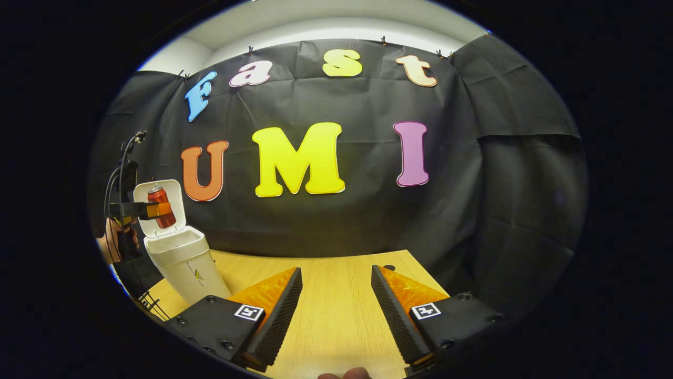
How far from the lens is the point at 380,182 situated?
0.66m

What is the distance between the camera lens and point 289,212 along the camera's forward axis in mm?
666

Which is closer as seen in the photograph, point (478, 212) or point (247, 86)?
point (247, 86)

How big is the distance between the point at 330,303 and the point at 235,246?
1.849 feet

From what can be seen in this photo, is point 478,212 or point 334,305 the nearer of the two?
point 334,305

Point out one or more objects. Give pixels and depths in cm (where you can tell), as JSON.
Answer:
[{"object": "wooden table", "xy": [320, 263], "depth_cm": 70.1}, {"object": "bin", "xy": [184, 263]}, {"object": "lid", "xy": [175, 192]}]

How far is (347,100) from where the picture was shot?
614 mm

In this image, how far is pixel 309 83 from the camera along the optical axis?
600 mm

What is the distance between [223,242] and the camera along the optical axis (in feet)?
2.24

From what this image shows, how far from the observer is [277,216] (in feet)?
2.19

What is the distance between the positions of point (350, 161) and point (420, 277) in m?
0.59

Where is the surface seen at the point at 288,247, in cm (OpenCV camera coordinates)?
(-22.3, 27.7, 72.0)

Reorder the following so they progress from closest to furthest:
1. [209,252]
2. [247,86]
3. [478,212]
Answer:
1. [209,252]
2. [247,86]
3. [478,212]

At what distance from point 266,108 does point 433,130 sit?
75.6 centimetres

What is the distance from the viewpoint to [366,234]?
2.376ft

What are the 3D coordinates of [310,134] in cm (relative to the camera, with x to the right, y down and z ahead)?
(-10.4, -26.8, 61.9)

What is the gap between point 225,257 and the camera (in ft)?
2.18

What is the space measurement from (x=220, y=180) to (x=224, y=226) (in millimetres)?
241
